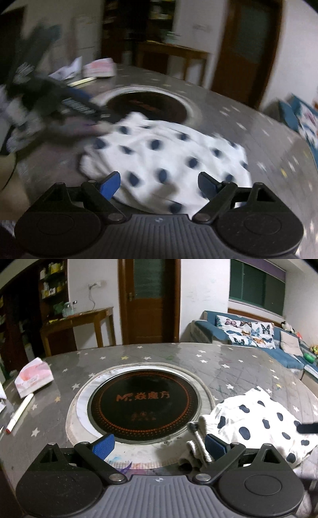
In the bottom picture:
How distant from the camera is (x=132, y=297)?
1893 millimetres

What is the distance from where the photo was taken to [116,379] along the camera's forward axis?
1.178 feet

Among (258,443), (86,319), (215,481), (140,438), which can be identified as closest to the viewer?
(215,481)

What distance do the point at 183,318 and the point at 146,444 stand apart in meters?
2.176

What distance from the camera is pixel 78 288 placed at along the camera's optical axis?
4.839 feet

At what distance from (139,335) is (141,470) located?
95.02 inches

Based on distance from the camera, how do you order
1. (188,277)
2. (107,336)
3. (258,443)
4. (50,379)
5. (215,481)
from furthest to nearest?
(107,336) → (188,277) → (50,379) → (258,443) → (215,481)

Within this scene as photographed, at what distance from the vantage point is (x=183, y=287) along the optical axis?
1.639m

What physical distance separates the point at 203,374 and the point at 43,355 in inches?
124.10

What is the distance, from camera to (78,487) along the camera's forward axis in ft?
0.155

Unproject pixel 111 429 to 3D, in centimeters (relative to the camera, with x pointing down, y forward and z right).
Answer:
(5.2, 23.9, -8.3)

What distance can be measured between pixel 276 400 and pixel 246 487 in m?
0.358

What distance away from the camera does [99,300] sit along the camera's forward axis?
5.455 ft

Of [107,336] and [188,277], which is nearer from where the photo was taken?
[188,277]

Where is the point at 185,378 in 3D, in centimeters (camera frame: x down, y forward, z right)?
(-5.2, 36.8, 6.4)

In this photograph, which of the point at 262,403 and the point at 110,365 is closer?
the point at 262,403

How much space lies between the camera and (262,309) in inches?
81.29

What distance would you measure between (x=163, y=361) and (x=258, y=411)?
300mm

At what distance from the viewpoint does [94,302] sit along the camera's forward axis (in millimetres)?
1671

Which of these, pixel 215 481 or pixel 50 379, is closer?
pixel 215 481

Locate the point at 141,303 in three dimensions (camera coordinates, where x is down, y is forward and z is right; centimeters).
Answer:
(-150.0, 196.1, -29.4)

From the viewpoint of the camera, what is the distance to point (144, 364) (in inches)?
16.53

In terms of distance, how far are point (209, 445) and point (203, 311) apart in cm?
229.8
